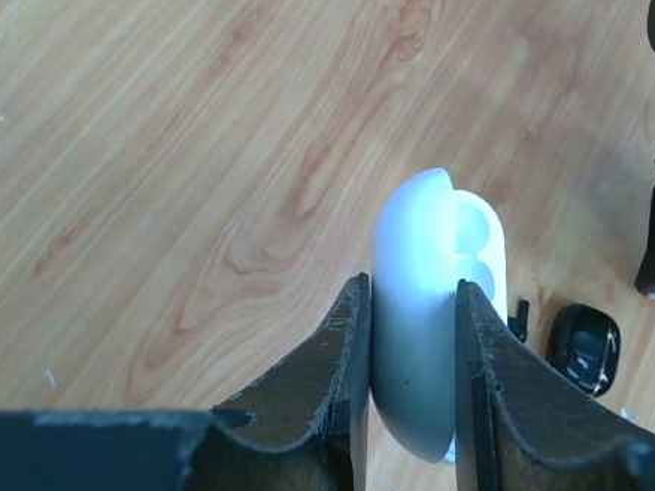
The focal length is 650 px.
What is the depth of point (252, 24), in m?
0.372
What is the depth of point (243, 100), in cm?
35.8
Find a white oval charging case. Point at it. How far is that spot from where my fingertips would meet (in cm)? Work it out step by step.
Where the fingertips would meet: pixel (417, 293), depth ≈ 14.9 cm
White oval charging case: pixel (440, 233), depth ≈ 13.8 cm
Ahead = object depth - fingertip depth = 13.8 - 14.9 = -1.1 cm
Right of the fingertips ≈ 0.5 cm
Down from the fingertips ≈ -1.4 cm
Total distance = √(ahead² + right² + down²) = √((-1.1)² + 0.5² + (-1.4)²) = 1.8 cm
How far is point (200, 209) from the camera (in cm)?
33.2
